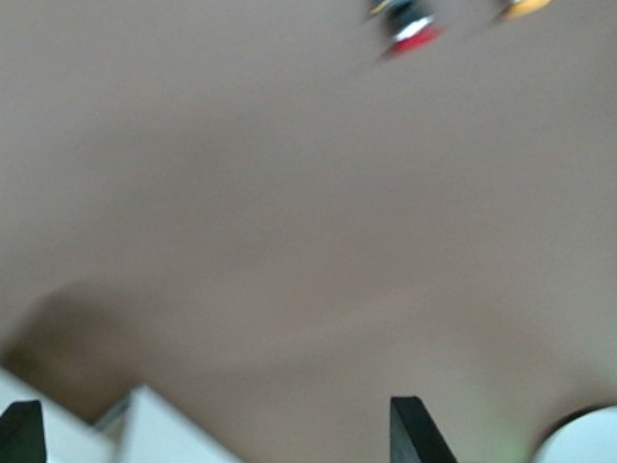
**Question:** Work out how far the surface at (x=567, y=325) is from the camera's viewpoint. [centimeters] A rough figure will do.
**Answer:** 64

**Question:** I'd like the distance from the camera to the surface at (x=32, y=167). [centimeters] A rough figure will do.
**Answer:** 50

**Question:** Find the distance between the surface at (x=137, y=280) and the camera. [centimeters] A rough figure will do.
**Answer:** 55

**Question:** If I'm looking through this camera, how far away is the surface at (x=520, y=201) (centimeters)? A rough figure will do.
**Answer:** 58

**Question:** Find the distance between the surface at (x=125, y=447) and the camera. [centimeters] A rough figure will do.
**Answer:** 49

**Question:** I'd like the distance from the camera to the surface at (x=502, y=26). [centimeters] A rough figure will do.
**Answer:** 51

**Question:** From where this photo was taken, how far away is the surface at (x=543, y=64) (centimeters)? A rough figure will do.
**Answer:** 53

